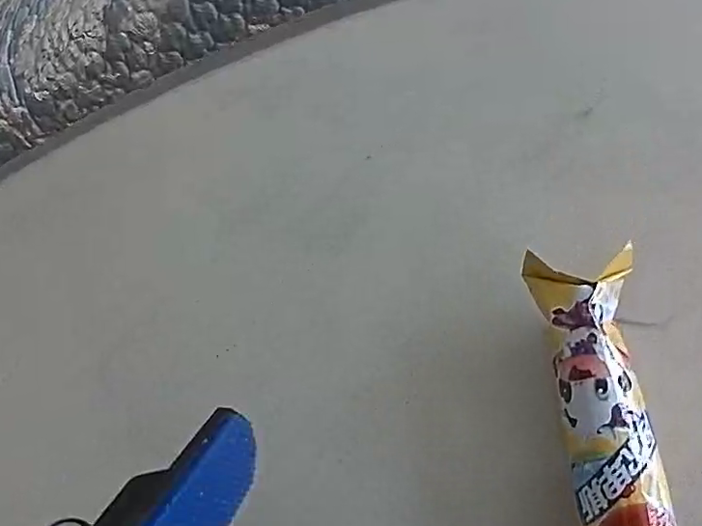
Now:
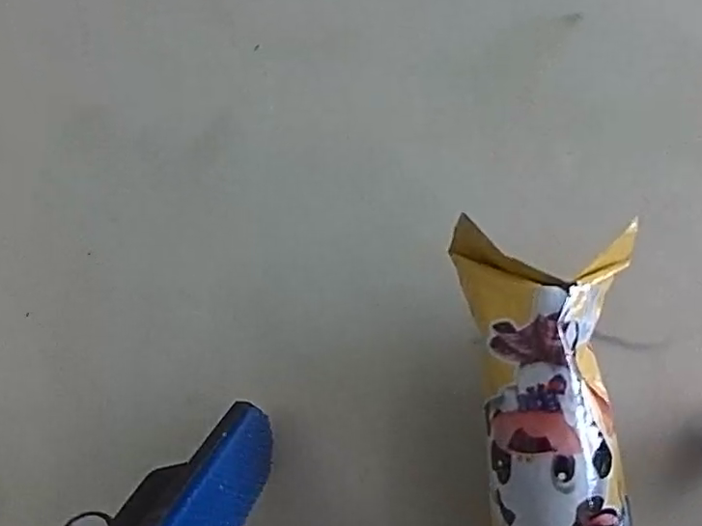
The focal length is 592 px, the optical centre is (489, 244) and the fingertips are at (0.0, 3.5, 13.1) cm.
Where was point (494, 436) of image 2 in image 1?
[559, 375]
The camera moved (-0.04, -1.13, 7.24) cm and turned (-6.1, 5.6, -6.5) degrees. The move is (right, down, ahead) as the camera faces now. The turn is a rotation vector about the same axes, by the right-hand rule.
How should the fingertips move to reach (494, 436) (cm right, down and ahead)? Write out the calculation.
In image 1: (559, 375)
Lens distortion: small
Without the rotation = (559, 375) rotated by (6.1, -5.6, 6.5) degrees = (489, 313)
Shift in y = 313 − 436 = -123 px
Pixels from centre = 313 − 244 = 69 px
Depth = (focal length × move down − pixels from centre × move ahead) / shift = (592 × (-1.13) − 69 × 7.24) / (-123) = (-668.96 − 499.56) / (-123) = -1168.52 / (-123) = 9.5 cm
Right of the camera = (x − centre x) × depth / focal length = (494 − 489) × 9.5 / 592 = 0.1 cm
Down from the camera = (y − centre y) × depth / focal length = (436 − 244) × 9.5 / 592 = 3.1 cm
From the fingertips = (right, down, depth) − fingertips = (0.1, 3.1, 9.5) − (0.0, 3.5, 13.1) = (0.1, -0.4, -3.6) cm
Would the fingertips close on that exact spot? maybe
